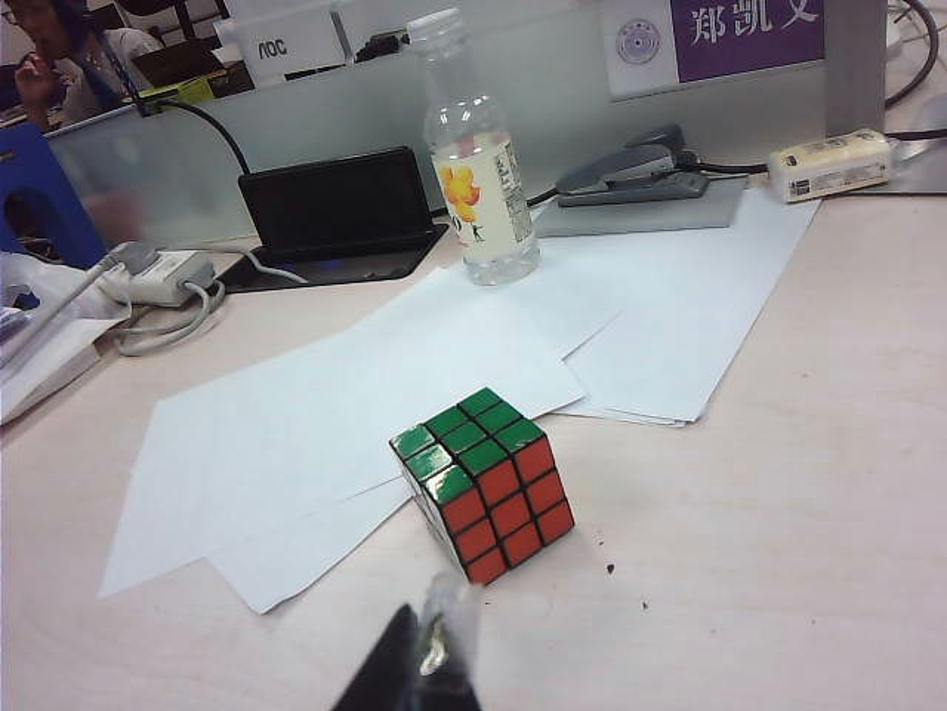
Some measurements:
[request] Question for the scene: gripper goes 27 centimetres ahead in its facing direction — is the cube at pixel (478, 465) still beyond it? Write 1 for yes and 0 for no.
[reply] 0
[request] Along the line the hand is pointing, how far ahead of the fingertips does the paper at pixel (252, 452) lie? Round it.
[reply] 29 centimetres in the pointing direction.
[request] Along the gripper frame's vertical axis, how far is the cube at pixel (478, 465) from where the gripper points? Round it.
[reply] The TCP, moving up or down in the gripper's frame to center on the cube at pixel (478, 465), needs to go 11 centimetres down.
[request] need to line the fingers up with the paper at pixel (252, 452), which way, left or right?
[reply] My answer: left.
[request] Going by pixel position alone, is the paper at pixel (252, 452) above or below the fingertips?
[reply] In the picture, the paper at pixel (252, 452) is above the fingertips.
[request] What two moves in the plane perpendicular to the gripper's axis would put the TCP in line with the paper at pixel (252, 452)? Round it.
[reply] You'd move 15 centimetres to the left and 21 centimetres down.
